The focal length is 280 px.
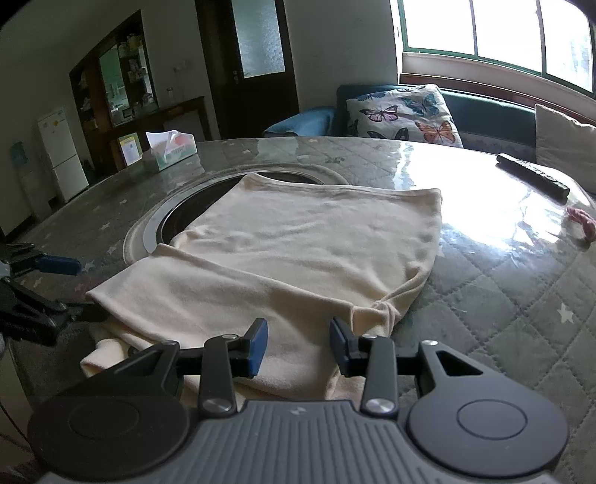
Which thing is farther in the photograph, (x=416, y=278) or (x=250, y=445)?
(x=416, y=278)

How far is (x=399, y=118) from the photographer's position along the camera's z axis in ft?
4.35

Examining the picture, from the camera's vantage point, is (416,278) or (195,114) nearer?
(416,278)

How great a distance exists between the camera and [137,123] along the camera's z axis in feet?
6.71

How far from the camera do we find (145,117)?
2005 millimetres

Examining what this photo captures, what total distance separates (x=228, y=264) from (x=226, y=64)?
2.72 meters

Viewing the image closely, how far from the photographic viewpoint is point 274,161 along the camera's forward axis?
19.53 inches

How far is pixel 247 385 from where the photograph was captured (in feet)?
0.46

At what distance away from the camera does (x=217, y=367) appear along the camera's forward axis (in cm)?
7.5

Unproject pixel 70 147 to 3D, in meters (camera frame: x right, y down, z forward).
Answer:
(-3.386, -1.654, 2.857)

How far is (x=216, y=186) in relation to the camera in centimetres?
44.8

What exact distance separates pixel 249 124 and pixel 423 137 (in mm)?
1731

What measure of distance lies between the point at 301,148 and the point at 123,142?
4376 millimetres

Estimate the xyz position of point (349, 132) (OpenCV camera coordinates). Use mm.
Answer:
(314, -764, 1544)

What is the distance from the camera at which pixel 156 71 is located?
2.18 meters

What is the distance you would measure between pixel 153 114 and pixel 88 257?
2353mm

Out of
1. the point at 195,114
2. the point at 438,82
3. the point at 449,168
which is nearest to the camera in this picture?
the point at 449,168

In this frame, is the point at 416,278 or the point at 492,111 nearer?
the point at 416,278

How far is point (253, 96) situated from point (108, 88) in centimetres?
301.9

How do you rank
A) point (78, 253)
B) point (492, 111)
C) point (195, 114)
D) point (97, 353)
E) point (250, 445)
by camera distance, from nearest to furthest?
point (250, 445) < point (97, 353) < point (78, 253) < point (492, 111) < point (195, 114)

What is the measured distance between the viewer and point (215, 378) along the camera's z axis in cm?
6.9

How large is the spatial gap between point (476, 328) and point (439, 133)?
58.07 inches

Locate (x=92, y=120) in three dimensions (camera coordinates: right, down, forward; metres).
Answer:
(-3.227, -2.189, 3.083)
